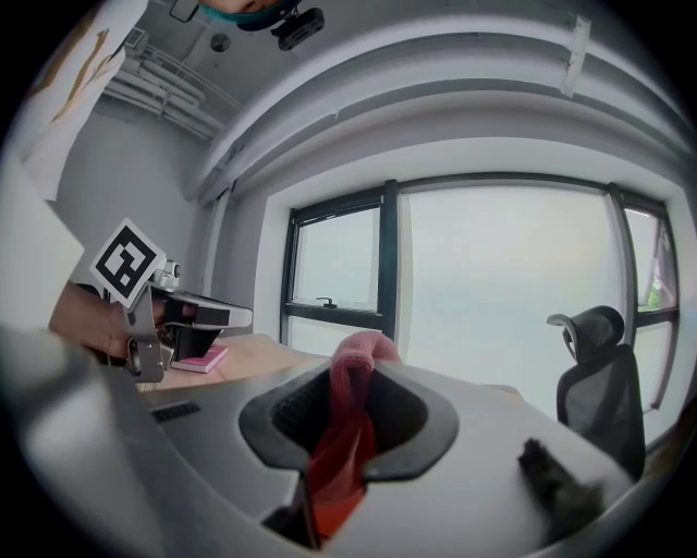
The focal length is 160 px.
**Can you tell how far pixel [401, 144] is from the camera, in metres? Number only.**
0.689

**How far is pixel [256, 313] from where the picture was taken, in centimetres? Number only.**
113.3

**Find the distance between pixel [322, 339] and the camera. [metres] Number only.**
1.223

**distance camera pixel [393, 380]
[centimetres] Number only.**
7.1

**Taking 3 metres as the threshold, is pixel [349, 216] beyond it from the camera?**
No

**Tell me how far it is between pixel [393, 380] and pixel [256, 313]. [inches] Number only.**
51.6

